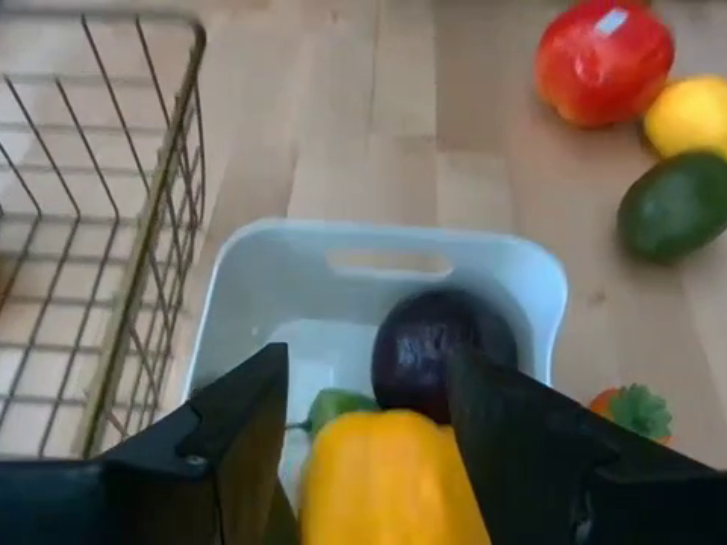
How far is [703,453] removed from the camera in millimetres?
244

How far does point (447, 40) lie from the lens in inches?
15.78

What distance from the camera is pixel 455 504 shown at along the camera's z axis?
6.10 inches

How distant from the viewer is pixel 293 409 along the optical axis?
24.1 centimetres

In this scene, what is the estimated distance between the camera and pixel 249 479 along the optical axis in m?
0.070

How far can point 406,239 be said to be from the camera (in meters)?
0.206

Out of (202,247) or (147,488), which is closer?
(147,488)

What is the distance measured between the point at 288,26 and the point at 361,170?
16.8cm

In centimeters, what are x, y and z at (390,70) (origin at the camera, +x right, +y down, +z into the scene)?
(2.0, -15.5, 38.0)

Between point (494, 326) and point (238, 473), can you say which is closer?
point (238, 473)

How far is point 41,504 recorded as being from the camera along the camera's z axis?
3.4 centimetres

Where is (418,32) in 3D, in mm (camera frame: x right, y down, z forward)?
(44, -196, 404)

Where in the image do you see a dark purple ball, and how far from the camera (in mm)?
[436,348], 198 mm

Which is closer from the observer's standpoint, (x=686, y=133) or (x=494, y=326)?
(x=494, y=326)

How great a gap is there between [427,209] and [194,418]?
26.1 centimetres

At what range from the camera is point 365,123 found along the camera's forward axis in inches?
13.75

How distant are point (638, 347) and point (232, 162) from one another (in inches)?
10.51

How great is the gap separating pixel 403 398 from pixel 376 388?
0.049 feet

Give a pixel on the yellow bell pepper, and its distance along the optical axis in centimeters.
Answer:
[393, 477], 16.2 centimeters
